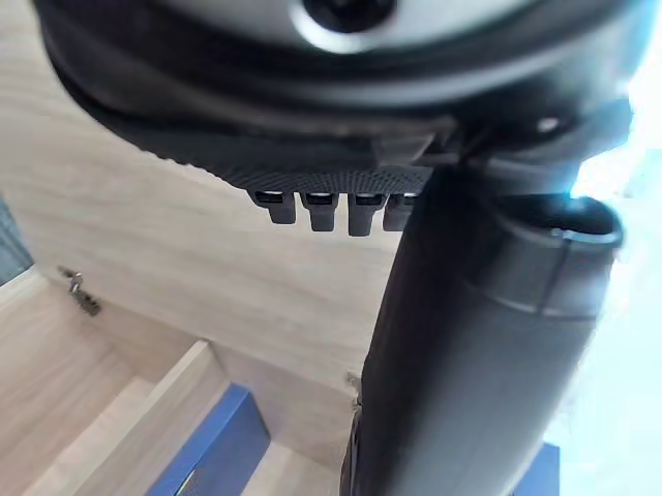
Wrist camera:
How far is it from the surface at column 220, row 202 over to the surface at column 339, row 377 (centimetres)? Tell me briefly.
Just about 23.7 centimeters.
Which is nearest the camera out of the surface at column 220, row 202 and the surface at column 89, row 104? Tell me briefly.
Going with the surface at column 89, row 104.
which one closer to camera, the surface at column 386, row 304 or the surface at column 201, row 443? Tell me briefly.
The closer one is the surface at column 386, row 304.
depth of the surface at column 222, row 371
Give it in centimetres. Tell me briefly.
About 49.7 centimeters.
Has the surface at column 295, row 404 got more than 80 centimeters of space between it and the camera?
No
Along the viewing direction, how far away is the surface at column 339, row 377 (centimetres)? Tell me briefly.
Close to 36.7 centimeters.
